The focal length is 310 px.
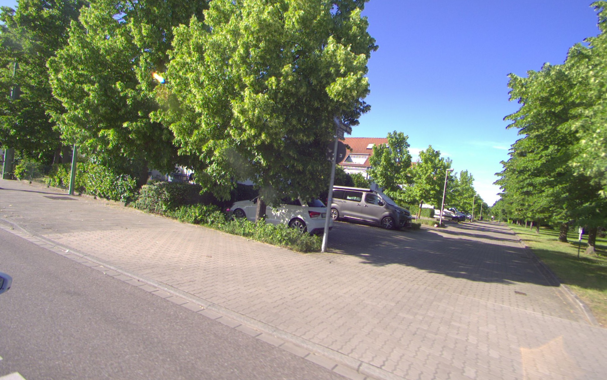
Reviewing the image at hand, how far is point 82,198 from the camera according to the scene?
1356cm

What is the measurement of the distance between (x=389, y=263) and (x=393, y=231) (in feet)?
27.1

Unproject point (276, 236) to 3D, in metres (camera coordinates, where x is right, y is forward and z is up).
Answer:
(-0.76, 8.26, -0.97)

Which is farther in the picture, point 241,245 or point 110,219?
point 110,219

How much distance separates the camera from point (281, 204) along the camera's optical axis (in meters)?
10.5

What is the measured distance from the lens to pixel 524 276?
8.62 metres

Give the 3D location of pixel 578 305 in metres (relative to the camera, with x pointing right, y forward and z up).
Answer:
(5.10, 5.83, -1.92)

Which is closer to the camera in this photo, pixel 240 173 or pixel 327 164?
pixel 327 164

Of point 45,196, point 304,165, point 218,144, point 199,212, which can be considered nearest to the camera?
point 218,144

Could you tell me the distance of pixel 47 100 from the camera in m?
15.7

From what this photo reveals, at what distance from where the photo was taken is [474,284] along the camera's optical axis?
678 cm

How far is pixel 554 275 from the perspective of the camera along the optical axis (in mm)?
8713

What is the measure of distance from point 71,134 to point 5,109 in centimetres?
892

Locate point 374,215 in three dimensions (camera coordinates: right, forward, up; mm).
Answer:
(3747, 16759, -856)

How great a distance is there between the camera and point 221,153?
7.18 meters

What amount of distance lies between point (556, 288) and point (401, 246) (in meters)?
4.43

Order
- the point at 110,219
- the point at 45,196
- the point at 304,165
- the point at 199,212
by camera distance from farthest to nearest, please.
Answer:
the point at 45,196 > the point at 199,212 > the point at 110,219 > the point at 304,165

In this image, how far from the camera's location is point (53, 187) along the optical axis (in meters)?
16.1

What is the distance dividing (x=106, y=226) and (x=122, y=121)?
4210 mm

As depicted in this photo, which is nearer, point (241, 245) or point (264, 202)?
point (241, 245)

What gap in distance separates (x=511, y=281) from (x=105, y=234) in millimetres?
9669

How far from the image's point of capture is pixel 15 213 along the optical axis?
8.24 m

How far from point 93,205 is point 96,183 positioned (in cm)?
227
